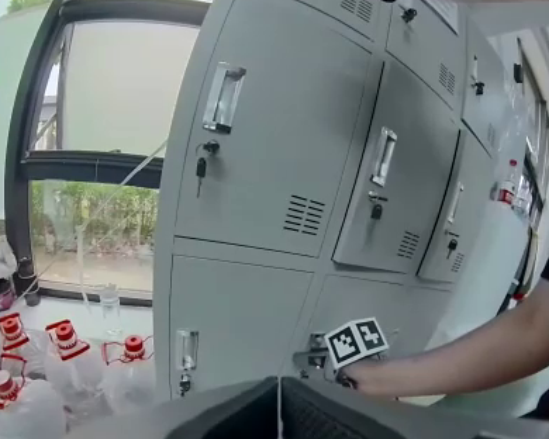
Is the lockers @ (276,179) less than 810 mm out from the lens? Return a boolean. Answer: true
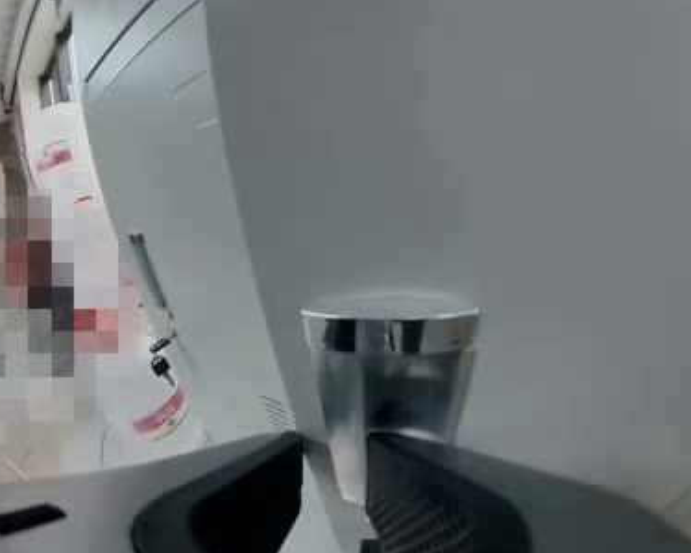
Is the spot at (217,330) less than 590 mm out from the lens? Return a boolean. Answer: true
